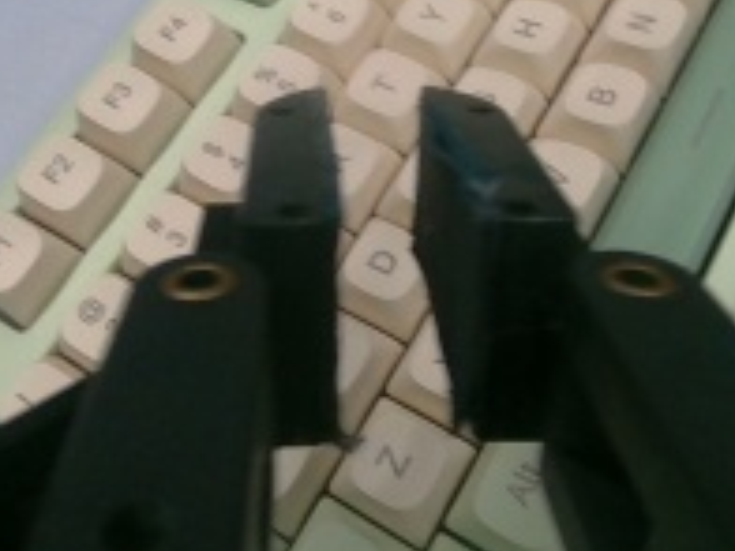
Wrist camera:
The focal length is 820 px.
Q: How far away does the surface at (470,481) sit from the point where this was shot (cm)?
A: 13.0 cm
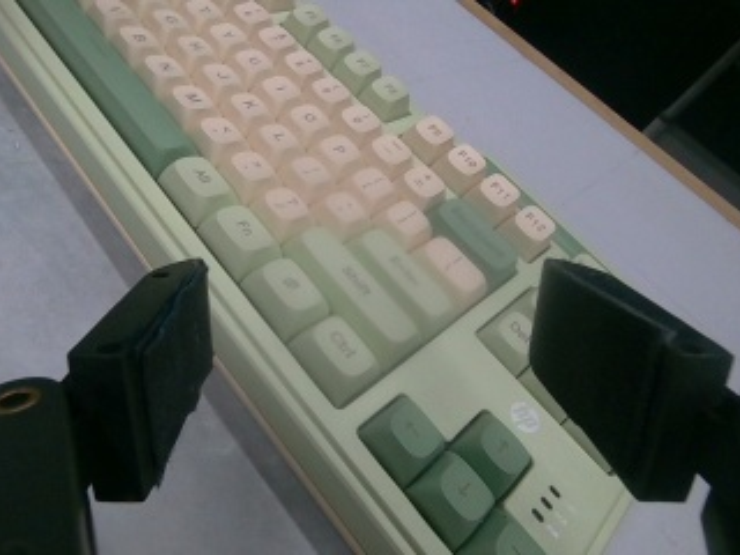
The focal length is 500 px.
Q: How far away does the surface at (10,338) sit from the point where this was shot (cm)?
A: 13.0 cm
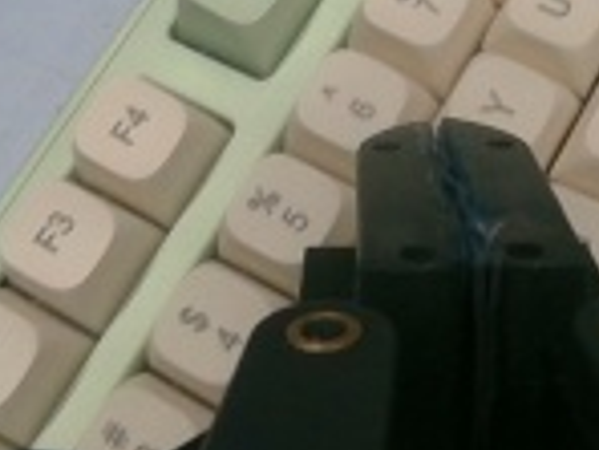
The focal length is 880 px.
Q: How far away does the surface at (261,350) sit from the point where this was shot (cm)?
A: 7.5 cm
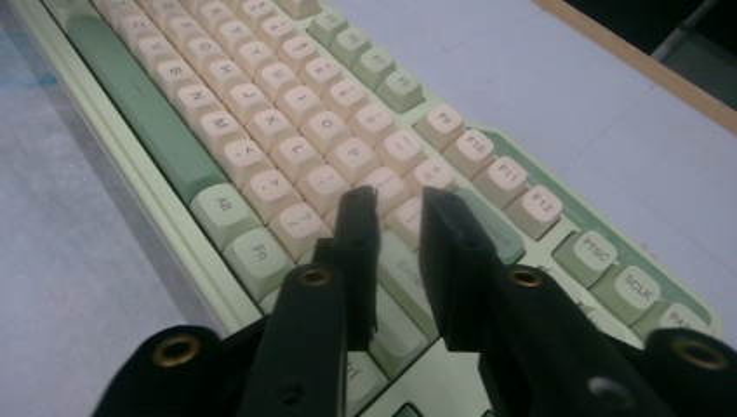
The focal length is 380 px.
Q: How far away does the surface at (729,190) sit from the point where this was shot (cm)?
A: 25.5 cm
